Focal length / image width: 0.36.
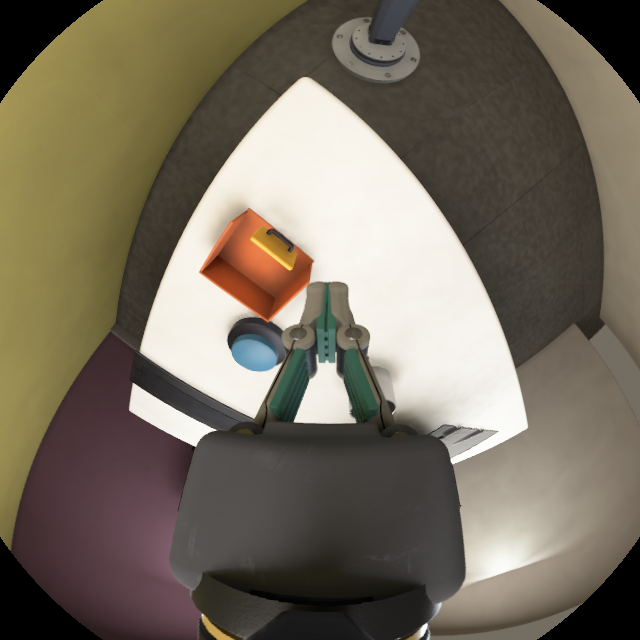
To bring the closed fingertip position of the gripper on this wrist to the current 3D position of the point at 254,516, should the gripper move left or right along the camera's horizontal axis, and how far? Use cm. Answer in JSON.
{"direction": "left", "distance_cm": 1.9}

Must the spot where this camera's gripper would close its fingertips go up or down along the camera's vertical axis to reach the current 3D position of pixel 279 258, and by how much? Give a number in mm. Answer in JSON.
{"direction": "up", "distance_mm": 67}

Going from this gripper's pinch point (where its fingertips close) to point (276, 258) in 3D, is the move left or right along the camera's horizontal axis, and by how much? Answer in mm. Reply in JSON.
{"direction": "left", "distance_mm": 56}

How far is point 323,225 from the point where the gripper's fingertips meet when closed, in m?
0.222

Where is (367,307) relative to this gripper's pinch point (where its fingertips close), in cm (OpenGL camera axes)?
(7.9, 1.7, -26.7)

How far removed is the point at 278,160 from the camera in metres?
0.257

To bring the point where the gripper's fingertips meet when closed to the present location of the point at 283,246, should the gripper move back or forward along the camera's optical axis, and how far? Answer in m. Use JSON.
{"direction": "forward", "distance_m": 0.156}

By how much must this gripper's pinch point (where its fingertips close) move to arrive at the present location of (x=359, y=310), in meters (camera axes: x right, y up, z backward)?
(0.065, 0.012, -0.272)

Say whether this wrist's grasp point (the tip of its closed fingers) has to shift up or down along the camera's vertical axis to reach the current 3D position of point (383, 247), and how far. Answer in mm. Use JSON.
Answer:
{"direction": "up", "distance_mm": 104}

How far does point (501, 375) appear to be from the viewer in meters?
0.530

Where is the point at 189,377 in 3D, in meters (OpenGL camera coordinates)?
(-0.369, -0.163, -0.575)

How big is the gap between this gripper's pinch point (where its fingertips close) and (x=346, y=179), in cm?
23.0

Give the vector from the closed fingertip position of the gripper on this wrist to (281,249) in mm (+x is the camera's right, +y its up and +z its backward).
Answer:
(-53, 84, -146)

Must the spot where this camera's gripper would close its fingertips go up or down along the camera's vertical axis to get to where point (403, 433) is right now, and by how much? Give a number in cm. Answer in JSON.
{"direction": "down", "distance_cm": 4.0}

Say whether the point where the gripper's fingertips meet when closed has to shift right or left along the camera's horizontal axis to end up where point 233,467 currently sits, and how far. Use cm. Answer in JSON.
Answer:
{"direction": "left", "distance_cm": 2.5}

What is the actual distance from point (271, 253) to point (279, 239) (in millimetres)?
45

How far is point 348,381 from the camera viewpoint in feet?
0.322

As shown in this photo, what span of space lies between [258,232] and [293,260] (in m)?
0.057

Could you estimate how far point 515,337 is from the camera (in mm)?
1409

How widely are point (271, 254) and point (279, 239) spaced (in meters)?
0.045
